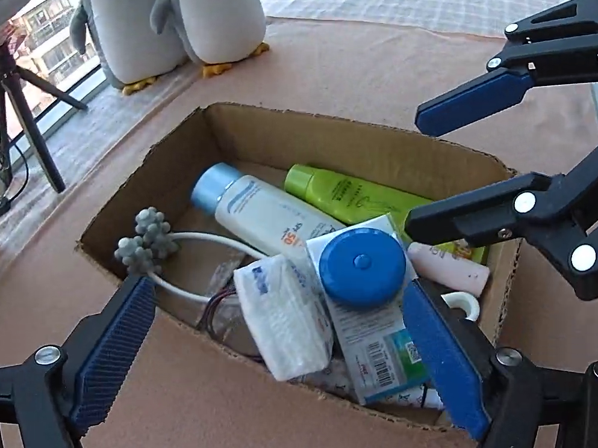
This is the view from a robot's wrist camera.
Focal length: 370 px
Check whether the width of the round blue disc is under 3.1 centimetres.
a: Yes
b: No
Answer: b
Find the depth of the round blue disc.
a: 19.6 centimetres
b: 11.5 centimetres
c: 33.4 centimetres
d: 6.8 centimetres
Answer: a
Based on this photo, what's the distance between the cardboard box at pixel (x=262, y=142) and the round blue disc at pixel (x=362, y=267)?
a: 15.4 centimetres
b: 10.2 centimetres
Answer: a
